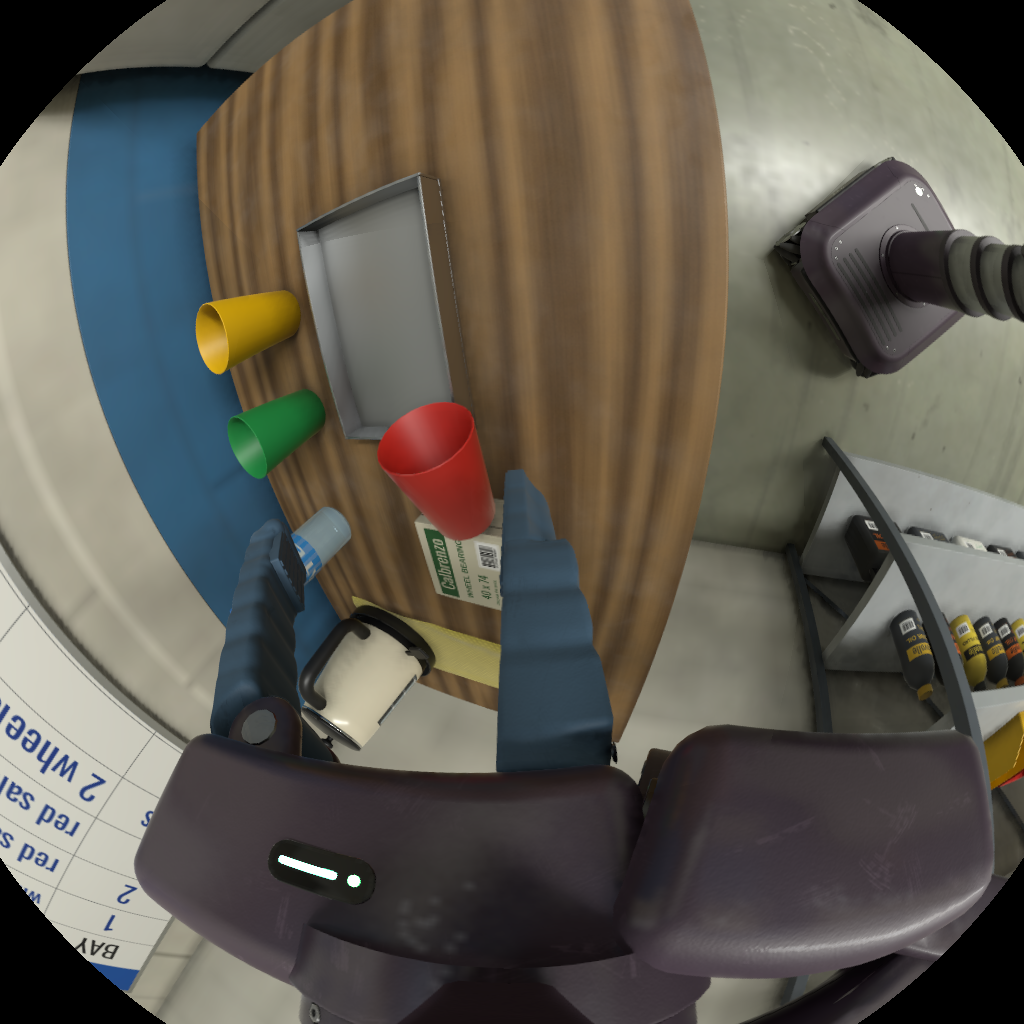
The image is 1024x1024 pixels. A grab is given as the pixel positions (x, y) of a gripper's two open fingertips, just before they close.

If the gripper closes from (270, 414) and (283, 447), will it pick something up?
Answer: No

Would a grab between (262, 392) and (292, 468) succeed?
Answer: Yes

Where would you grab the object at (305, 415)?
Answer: [[259, 395], [294, 462]]

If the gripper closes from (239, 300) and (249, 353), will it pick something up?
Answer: No

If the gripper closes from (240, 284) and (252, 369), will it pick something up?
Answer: Yes

